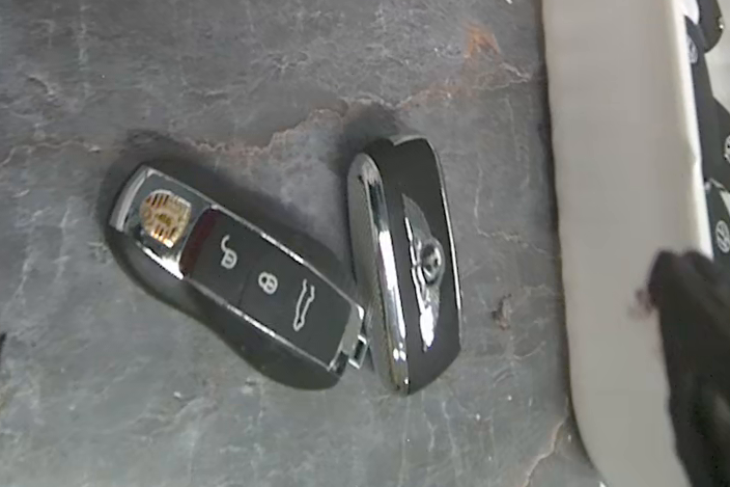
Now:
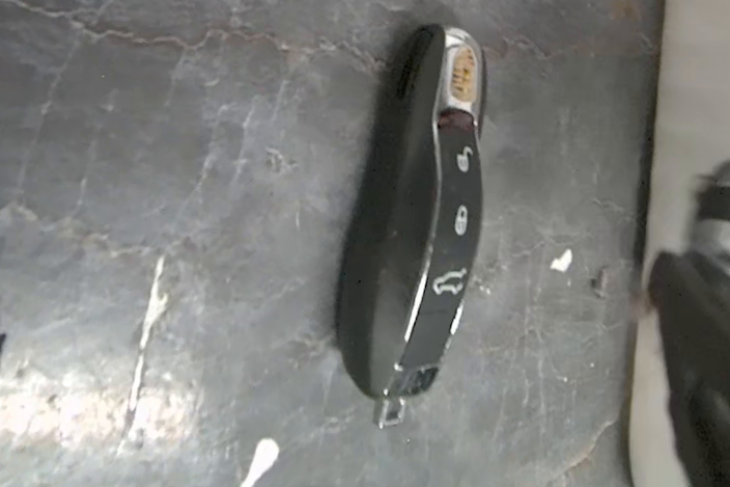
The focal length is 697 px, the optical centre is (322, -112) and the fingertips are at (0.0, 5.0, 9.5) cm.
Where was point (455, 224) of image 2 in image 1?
[261, 290]
